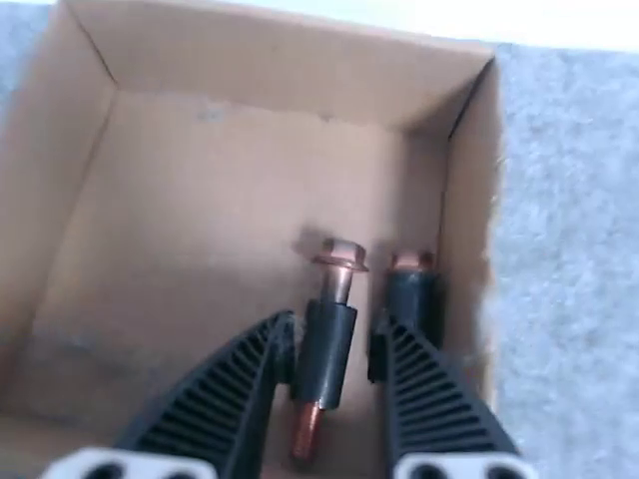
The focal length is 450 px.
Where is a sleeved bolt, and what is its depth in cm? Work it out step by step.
Position in the image: (323, 354)
Endpoints: (306, 459), (344, 241)
Size in pixels = sqrt((344 - 306)^2 + (459 - 241)^2) = 221 px
Physical size ≈ 7.7 cm
Depth = focal length * physical size / size in pixels = 450 * 7.7 / 221 = 15.7 cm
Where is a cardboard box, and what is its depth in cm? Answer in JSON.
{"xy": [271, 59], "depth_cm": 17.2}
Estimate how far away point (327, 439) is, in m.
0.160
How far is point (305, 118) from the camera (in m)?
0.202
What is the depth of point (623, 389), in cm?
17.0
